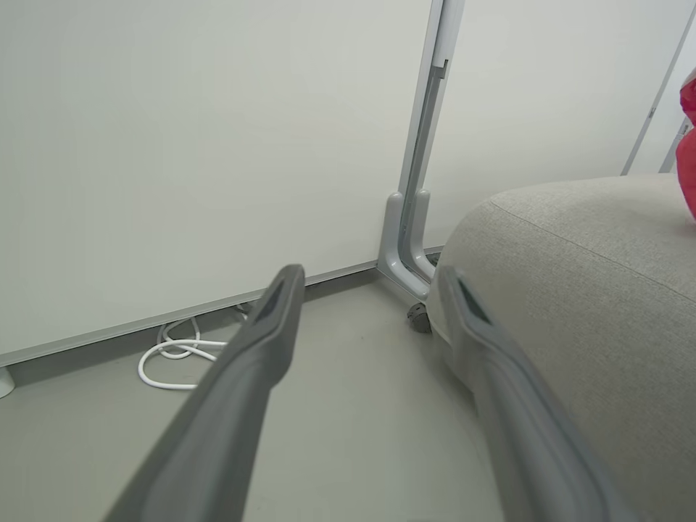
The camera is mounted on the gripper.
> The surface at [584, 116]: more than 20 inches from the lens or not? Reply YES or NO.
YES
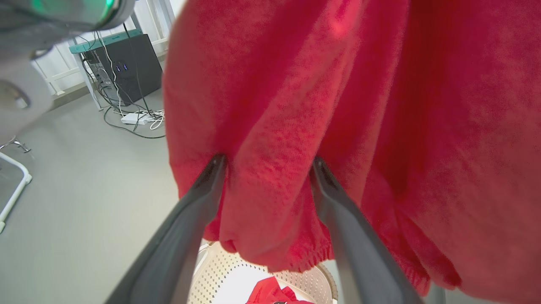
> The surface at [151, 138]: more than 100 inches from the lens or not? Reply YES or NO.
NO
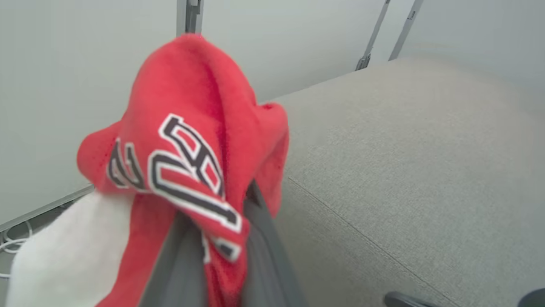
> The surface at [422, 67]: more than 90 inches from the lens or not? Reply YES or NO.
NO
